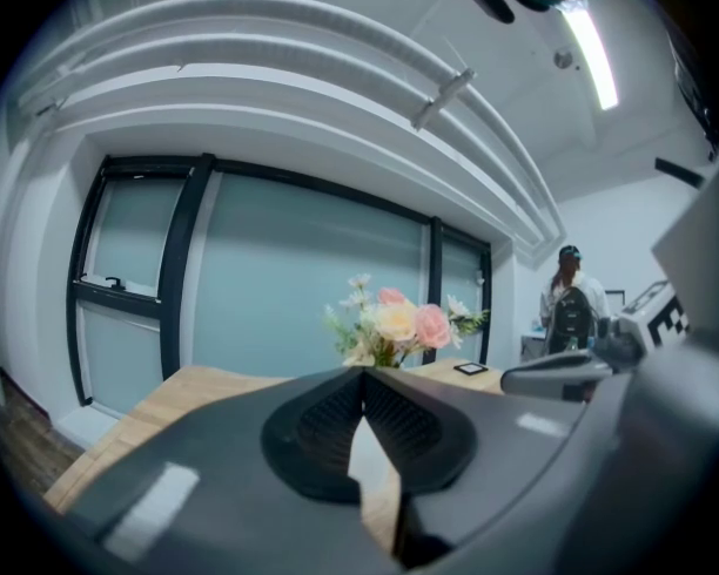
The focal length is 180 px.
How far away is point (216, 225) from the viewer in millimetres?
826

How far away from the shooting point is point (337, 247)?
112.2 centimetres

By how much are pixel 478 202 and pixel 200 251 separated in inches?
81.08

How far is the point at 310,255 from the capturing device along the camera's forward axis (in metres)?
1.049

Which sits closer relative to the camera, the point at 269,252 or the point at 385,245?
the point at 269,252

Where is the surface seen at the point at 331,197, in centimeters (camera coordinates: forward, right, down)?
(111.8, -18.8, -61.1)

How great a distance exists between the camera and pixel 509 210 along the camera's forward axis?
4.434ft

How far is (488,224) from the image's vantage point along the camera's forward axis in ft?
4.349

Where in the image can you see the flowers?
(395,322)

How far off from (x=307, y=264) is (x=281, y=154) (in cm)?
65.5

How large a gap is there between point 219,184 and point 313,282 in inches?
33.79

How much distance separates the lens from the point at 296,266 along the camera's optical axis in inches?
39.82

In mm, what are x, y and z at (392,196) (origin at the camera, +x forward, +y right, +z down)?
(1156, 237, -643)

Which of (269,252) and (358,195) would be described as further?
(358,195)

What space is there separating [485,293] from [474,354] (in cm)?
68.5

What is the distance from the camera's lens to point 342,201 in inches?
45.19

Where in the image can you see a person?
[568,264]

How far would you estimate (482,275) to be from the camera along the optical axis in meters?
1.752

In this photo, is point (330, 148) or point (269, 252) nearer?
point (330, 148)
